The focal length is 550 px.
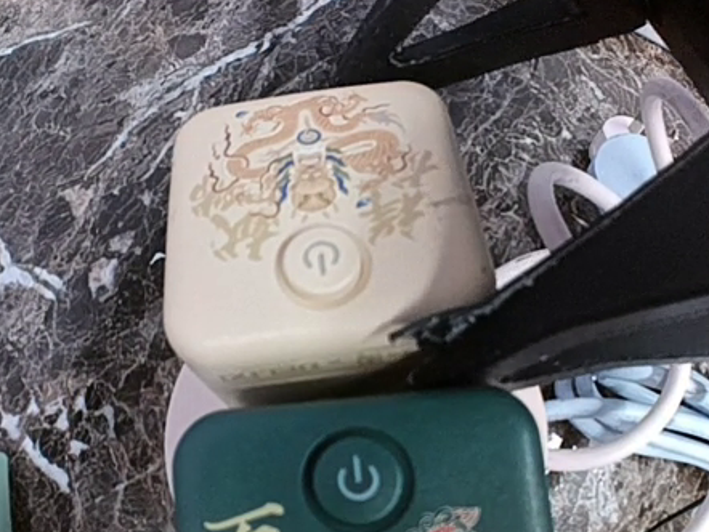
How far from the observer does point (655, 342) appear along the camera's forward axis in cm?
8.2

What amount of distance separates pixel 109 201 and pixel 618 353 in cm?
18.9

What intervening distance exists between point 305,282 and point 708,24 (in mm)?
96

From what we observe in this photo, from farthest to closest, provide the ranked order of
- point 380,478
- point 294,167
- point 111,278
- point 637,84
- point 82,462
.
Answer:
point 637,84
point 111,278
point 82,462
point 294,167
point 380,478

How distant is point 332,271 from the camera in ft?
0.28

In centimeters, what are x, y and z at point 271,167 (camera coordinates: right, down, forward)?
(-1.5, -1.8, 9.7)

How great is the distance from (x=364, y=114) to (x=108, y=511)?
15.8 centimetres

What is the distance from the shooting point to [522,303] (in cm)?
7.4

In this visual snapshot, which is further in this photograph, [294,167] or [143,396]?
[143,396]

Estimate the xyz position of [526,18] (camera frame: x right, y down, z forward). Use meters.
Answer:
(0.041, -0.061, 0.121)

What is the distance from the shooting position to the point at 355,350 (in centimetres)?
8.5

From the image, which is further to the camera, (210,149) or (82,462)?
(82,462)

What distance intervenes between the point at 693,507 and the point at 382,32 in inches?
8.50

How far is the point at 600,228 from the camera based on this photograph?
0.06 meters

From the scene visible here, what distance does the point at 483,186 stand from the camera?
0.22m

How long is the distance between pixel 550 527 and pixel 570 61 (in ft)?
0.79

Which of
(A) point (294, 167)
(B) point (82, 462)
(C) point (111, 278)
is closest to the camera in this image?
(A) point (294, 167)

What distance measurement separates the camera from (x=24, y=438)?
0.563ft

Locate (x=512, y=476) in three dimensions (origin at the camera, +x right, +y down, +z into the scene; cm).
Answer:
(2.2, 3.0, 7.2)

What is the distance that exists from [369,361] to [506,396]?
0.073 ft

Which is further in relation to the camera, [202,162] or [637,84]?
[637,84]

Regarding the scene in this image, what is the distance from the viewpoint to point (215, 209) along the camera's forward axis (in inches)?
3.66

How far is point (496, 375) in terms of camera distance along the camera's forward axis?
0.279 ft
